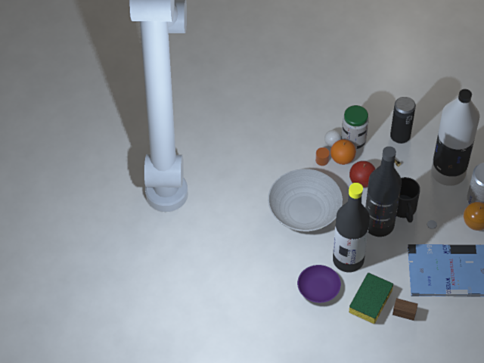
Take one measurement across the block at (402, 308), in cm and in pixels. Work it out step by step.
Actual size: about 5.2 cm
Opposite edges: (394, 306), (416, 312)
Size in the image = sqrt((416 - 394)^2 + (312 - 306)^2) = 23 px
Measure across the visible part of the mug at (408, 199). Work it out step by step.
Actual size: about 9.9 cm
Opposite edges: (406, 219), (411, 178)
Size in the image = sqrt((411 - 406)^2 + (219 - 178)^2) = 41 px
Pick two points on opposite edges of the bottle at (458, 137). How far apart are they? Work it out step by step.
Actual size: about 8.5 cm
Opposite edges: (438, 133), (473, 141)
Size in the image = sqrt((473 - 438)^2 + (141 - 133)^2) = 36 px
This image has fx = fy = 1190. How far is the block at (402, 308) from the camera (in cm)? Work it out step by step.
Distance from the camera = focal length * actual size / size in the image = 1190 * 5.2 / 23 = 269.0 cm
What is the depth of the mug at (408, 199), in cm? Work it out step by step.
Distance from the camera = focal length * actual size / size in the image = 1190 * 9.9 / 41 = 287.3 cm
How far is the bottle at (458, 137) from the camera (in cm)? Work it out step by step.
Distance from the camera = focal length * actual size / size in the image = 1190 * 8.5 / 36 = 281.0 cm
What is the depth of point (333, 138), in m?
3.006
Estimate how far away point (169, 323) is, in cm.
276.1
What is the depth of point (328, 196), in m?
2.930
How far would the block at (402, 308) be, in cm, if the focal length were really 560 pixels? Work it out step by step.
Distance from the camera = focal length * actual size / size in the image = 560 * 5.2 / 23 = 126.6 cm
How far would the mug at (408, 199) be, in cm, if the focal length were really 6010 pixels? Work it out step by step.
Distance from the camera = focal length * actual size / size in the image = 6010 * 9.9 / 41 = 1451.2 cm
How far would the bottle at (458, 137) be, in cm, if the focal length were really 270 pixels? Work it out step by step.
Distance from the camera = focal length * actual size / size in the image = 270 * 8.5 / 36 = 63.8 cm
